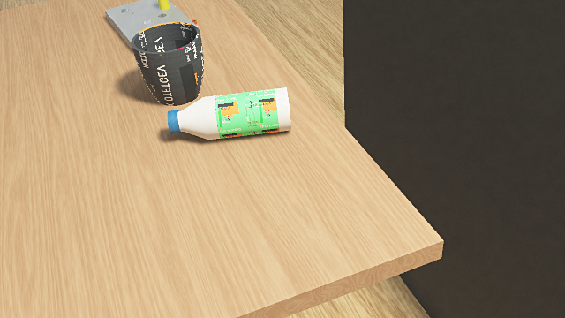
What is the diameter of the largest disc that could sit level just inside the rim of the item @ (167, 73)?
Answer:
8.5 centimetres
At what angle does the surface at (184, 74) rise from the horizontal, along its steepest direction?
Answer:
84 deg
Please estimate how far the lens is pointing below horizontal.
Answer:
38 deg
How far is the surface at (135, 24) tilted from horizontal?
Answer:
0 deg
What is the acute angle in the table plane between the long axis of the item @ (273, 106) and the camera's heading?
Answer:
89 deg
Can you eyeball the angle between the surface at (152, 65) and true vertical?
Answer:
2 deg
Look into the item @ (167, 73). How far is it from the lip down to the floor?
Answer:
8.6 centimetres
